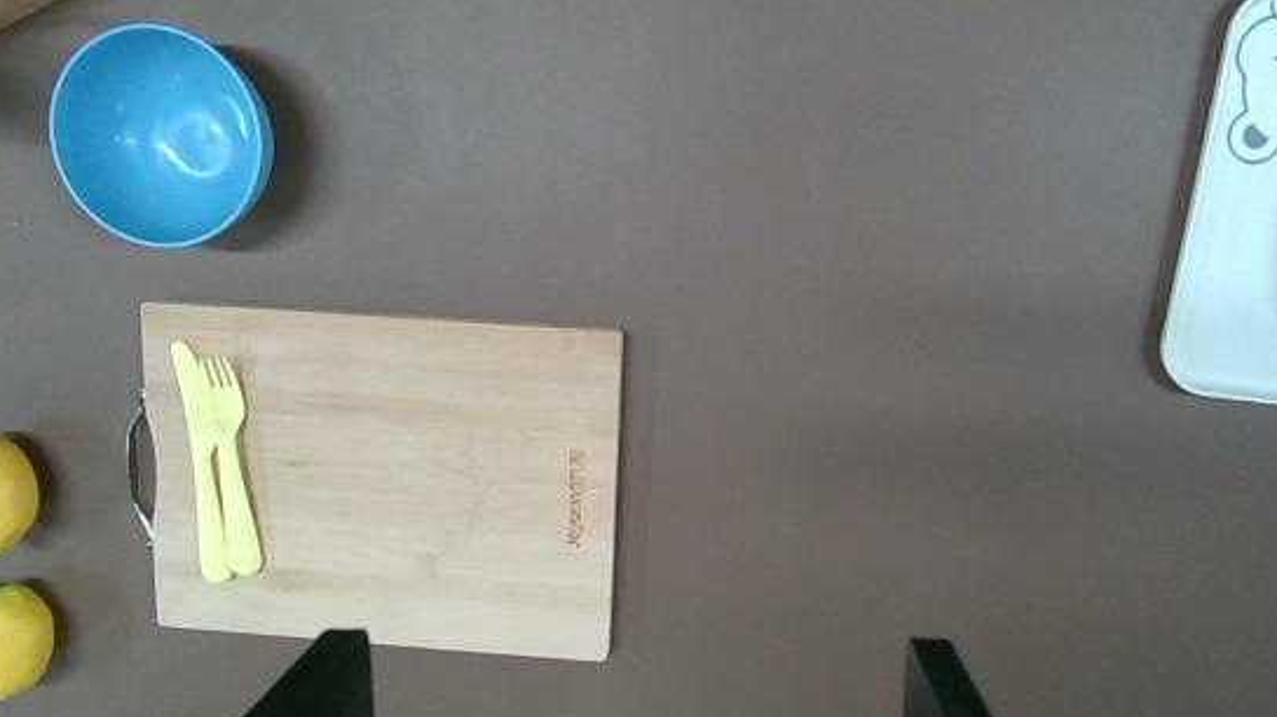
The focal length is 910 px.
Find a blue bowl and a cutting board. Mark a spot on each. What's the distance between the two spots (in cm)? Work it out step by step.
Blue bowl: at (160, 130), depth ≈ 58.8 cm
Cutting board: at (432, 458), depth ≈ 62.7 cm
Gap across the image ≈ 27.5 cm
Depth gap = 62.7 − 58.8 = 3.9 cm
Distance = √(gap across the image² + depth gap²) = √(27.5² + 3.9²) = 27.8 cm
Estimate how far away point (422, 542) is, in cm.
63.8
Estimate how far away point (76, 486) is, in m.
0.65
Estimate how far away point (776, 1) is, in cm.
58.2
